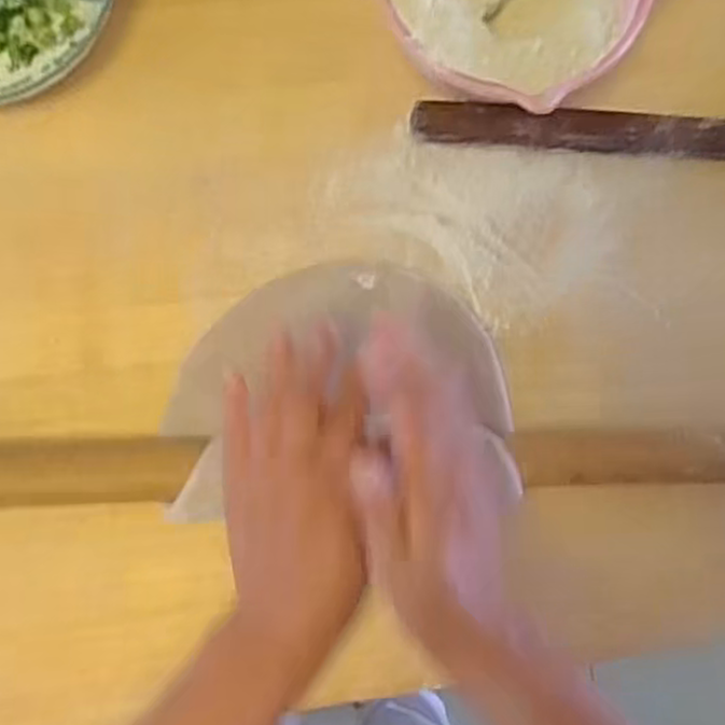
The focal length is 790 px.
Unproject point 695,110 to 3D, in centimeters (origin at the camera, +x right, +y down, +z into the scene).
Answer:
(22.3, -16.8, 52.0)

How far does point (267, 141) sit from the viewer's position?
50.6cm

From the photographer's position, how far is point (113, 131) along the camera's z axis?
0.497m

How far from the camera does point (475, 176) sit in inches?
20.24

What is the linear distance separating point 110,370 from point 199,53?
0.203 meters

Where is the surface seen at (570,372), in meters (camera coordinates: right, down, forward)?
(0.139, 0.007, 0.519)

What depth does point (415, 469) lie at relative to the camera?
0.362m

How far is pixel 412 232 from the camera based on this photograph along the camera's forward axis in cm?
50.8

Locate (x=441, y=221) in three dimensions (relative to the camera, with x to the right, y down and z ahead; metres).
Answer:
(0.052, -0.091, 0.510)

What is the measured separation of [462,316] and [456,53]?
154 mm

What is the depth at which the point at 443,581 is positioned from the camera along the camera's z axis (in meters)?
0.360

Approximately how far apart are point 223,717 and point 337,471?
4.92 inches

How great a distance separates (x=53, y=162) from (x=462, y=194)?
25.1 cm

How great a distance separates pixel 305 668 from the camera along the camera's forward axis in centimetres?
37.8

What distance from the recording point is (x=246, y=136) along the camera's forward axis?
50.5 cm

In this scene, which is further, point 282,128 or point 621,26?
point 282,128

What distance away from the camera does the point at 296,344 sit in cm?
40.2

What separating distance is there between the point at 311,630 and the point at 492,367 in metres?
0.201

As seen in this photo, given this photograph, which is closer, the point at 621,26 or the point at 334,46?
the point at 621,26

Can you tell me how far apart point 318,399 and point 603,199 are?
0.257 meters

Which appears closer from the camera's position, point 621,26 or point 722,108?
point 621,26
